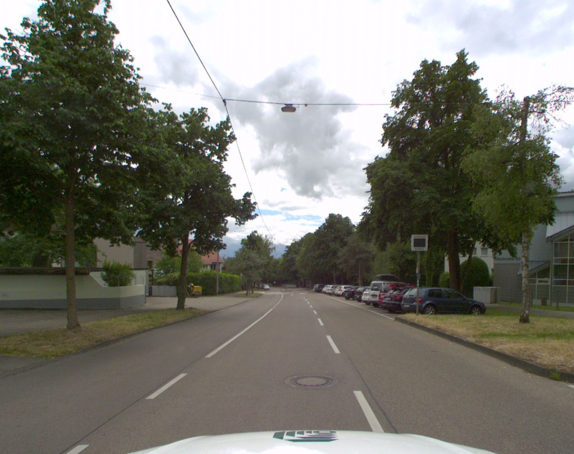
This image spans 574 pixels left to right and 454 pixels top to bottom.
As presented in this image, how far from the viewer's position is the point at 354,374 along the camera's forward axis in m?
6.11

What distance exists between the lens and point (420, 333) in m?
11.2

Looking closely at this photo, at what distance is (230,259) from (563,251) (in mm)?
35519

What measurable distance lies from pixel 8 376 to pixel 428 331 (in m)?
10.5

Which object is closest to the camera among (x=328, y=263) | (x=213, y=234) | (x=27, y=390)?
(x=27, y=390)

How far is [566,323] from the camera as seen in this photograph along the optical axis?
481 inches

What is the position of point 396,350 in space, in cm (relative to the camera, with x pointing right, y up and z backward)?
(248, -275, -837)

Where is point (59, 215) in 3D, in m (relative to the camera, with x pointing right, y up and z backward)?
(-7.34, 0.31, -12.91)

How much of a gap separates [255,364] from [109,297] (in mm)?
16910

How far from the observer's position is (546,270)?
1287 inches

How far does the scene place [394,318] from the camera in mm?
16083

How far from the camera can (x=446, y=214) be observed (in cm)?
2038

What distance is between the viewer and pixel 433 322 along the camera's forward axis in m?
11.8

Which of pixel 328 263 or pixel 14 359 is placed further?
pixel 328 263

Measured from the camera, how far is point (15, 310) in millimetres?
17710

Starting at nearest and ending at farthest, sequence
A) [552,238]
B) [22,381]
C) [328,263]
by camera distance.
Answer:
[22,381] < [552,238] < [328,263]

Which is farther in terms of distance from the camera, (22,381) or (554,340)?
(554,340)

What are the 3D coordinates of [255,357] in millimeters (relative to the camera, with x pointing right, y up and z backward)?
(-656, -2694, -7804)

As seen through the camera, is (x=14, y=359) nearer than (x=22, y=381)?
No

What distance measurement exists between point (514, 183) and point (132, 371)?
38.6ft

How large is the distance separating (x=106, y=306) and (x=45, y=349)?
1329cm

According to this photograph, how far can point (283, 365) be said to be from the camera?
6931 mm

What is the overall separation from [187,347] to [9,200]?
6.23m
